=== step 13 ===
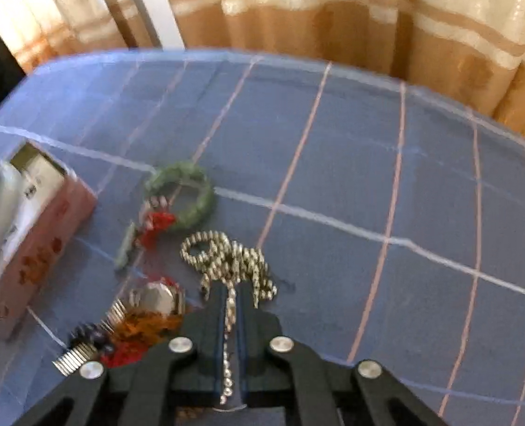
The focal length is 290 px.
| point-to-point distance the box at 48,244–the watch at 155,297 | 127 mm |
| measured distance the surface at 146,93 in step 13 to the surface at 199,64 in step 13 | 77 mm |
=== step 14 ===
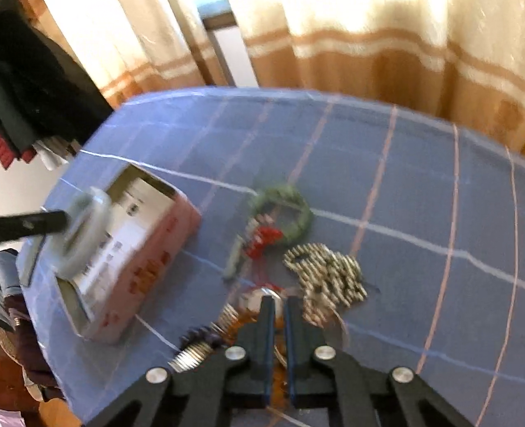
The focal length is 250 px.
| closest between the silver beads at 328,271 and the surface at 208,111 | the silver beads at 328,271 |
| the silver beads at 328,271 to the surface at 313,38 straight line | 592 mm |
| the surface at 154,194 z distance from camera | 332 mm |
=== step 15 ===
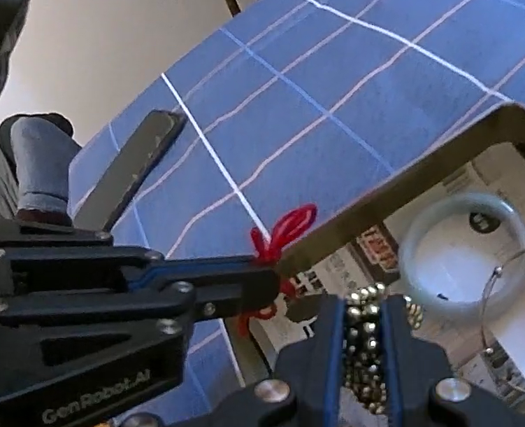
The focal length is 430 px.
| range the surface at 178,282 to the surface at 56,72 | 1446 mm |
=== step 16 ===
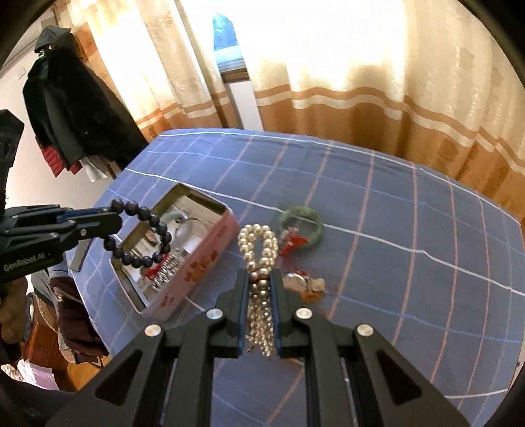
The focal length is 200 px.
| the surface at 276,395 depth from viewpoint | 166 mm |
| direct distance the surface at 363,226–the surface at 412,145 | 547 mm |
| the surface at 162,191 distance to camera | 423 mm |
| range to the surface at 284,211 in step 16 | 311 mm |
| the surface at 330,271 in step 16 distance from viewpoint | 241 mm |
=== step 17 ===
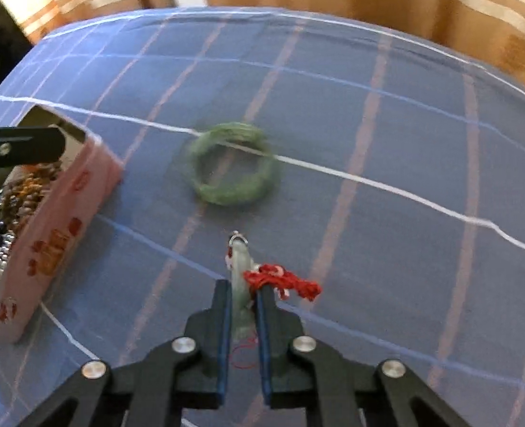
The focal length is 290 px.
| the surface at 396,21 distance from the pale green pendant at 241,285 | 686 mm |
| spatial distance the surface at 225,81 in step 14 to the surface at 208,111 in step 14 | 576 mm |
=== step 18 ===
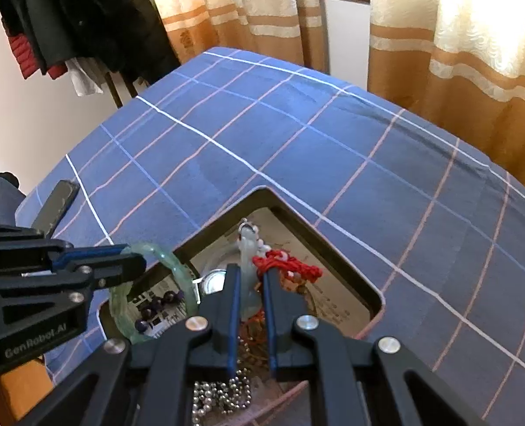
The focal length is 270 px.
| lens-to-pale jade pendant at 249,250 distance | 124 mm |
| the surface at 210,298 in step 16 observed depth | 258 mm |
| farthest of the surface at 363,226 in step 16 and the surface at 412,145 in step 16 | the surface at 412,145 in step 16 |
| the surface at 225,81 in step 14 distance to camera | 879 mm |
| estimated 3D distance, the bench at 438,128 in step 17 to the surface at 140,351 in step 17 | 268 mm |
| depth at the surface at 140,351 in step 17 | 159 mm |
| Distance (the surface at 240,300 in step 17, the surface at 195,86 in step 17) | 212 mm |
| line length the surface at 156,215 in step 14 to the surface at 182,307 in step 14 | 134 mm |
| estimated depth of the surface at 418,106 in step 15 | 283 mm |
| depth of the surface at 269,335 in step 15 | 247 mm |
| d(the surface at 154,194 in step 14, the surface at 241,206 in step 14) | 139 mm |
